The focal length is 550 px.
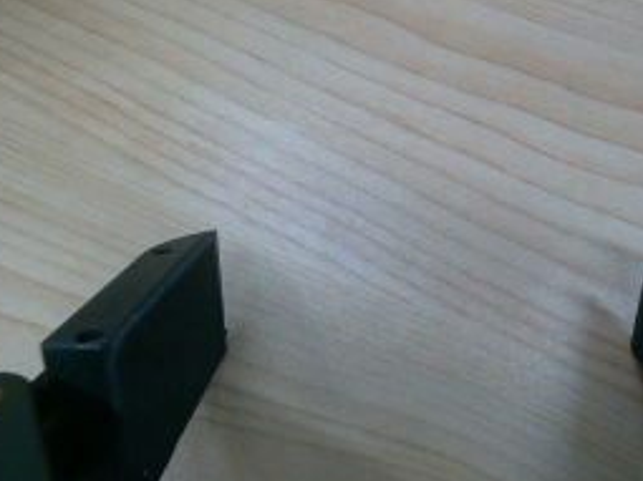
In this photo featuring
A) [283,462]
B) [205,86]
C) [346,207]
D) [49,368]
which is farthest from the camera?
[205,86]

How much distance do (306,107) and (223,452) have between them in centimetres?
7.8

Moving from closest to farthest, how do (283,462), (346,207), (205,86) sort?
(283,462), (346,207), (205,86)

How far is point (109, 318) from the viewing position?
0.220ft

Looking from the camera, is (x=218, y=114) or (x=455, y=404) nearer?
(x=455, y=404)

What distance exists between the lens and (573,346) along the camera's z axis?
9.8cm

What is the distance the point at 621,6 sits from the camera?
5.48 inches

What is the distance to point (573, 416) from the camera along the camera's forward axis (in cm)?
9.2

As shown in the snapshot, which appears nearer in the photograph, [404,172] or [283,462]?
[283,462]

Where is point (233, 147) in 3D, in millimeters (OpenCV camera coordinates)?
(-20, -21, 127)

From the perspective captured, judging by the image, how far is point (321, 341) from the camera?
104 millimetres

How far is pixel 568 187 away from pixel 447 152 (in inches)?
1.08

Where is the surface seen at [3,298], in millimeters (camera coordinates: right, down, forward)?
(-62, 11, 114)

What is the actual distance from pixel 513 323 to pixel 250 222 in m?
0.057

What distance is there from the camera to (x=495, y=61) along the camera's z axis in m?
0.133

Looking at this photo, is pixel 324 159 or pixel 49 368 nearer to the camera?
pixel 49 368

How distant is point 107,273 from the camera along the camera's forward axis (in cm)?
11.5

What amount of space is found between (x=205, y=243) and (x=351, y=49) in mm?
76

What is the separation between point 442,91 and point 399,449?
0.082 metres

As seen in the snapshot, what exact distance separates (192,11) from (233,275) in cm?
8.1

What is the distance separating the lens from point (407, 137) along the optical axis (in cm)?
12.4

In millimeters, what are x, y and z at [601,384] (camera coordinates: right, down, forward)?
(51, 26, 94)

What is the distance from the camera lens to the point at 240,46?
5.62 inches
